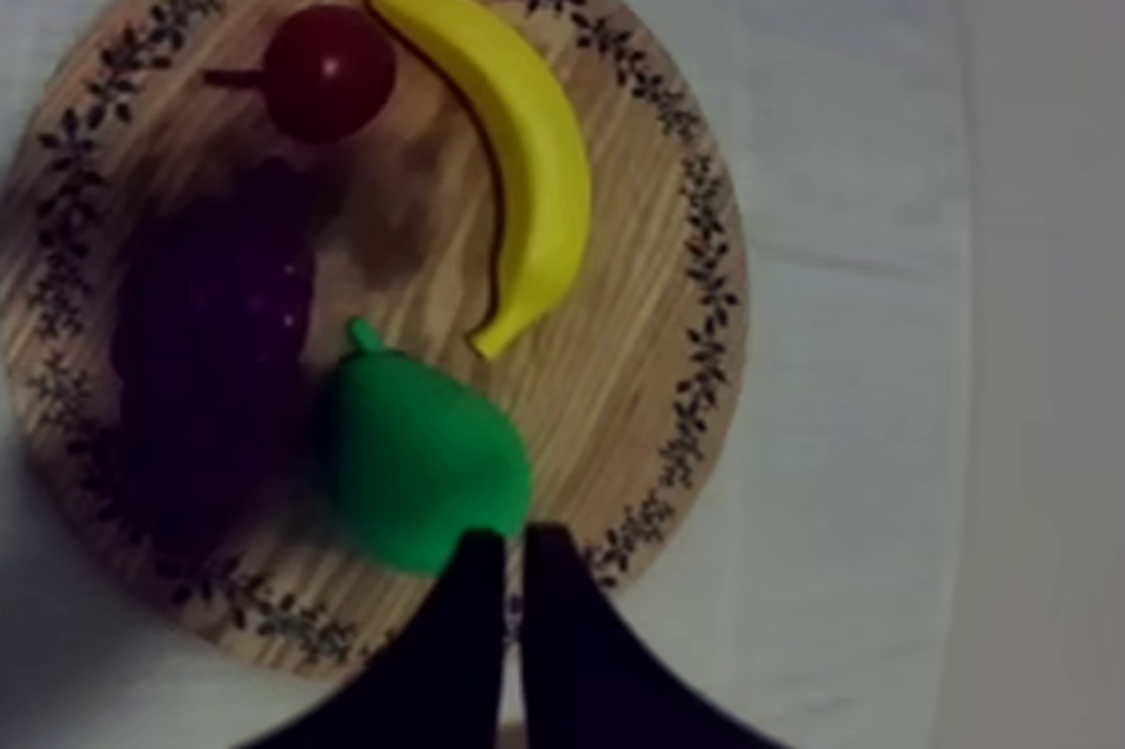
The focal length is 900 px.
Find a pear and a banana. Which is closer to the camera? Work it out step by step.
Pear: at (423, 445), depth ≈ 28.0 cm
Banana: at (450, 26), depth ≈ 30.9 cm
Depths: 28.0 < 30.9
Answer: pear
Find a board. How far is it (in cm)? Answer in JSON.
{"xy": [612, 386], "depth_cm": 37.1}
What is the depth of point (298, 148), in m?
0.309
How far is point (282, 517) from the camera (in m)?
0.305
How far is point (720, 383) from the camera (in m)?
0.390
